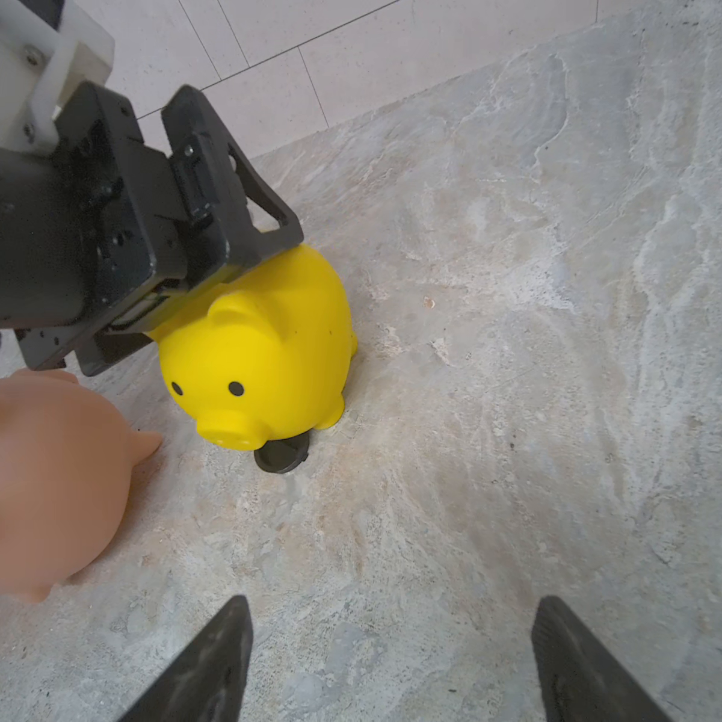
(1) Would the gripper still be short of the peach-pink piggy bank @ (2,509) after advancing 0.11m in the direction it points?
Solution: No
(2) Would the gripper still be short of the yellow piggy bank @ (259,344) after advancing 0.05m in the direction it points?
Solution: Yes
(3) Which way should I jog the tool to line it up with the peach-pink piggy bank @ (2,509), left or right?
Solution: left
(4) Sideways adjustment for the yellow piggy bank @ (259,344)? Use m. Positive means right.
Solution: -0.061
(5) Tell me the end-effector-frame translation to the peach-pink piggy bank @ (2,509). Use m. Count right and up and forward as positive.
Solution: (-0.188, -0.050, 0.085)
